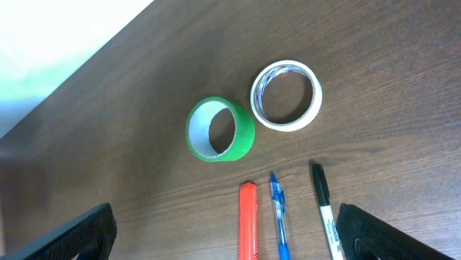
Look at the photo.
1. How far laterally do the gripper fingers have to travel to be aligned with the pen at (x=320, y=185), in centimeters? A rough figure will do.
Best guess: 11 cm to the right.
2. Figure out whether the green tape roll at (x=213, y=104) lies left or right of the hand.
Confirmed: left.
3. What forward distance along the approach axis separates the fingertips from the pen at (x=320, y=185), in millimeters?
159 mm along the approach axis.
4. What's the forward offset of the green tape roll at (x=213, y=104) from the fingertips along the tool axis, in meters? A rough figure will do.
It's 0.25 m.
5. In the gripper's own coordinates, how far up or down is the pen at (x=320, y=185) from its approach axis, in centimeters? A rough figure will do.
The TCP, moving up or down in the gripper frame to center on the pen at (x=320, y=185), needs to go 11 cm down.
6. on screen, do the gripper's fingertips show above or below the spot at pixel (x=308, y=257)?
In the picture, the gripper's fingertips are above the spot at pixel (x=308, y=257).
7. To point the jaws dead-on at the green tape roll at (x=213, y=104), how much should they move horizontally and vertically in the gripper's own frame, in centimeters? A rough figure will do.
Go 2 cm to the left and 4 cm down.
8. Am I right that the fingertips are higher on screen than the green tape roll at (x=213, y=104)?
No.
